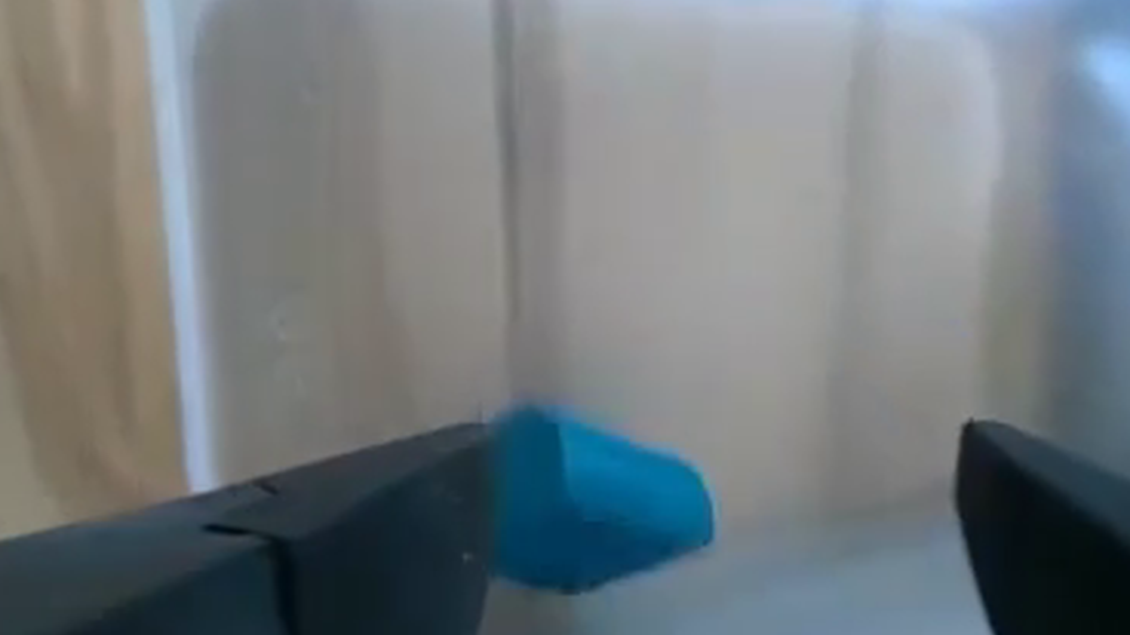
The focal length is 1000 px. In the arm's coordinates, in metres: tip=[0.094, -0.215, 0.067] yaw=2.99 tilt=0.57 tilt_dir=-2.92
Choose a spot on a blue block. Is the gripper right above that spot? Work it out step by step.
Blue block: at (594, 498)
Where the gripper would land: (471, 350)
Error right in the image ≈ 0.013 m
Error up in the image ≈ -0.022 m
Image right, in the arm's axes = (cos(yaw), sin(yaw)) = (cos(2.99), sin(2.99)) = (-0.989, 0.151)
Image up, in the arm's axes = (-sin(yaw), cos(yaw)) = (-0.151, -0.989)
Move = error right × image right + error up × image up = 0.013 × (-0.989, 0.151) + (-0.022) × (-0.151, -0.989) = (-0.010, 0.024) m
Goal = tip + move = (0.094, -0.215) + (-0.010, 0.024) = (0.084, -0.191) m
Distance to move = √((-0.010)² + 0.024²) = 0.026 m
Lined up (within 0.02 m)? 0.026 ≥ 0.02, so no
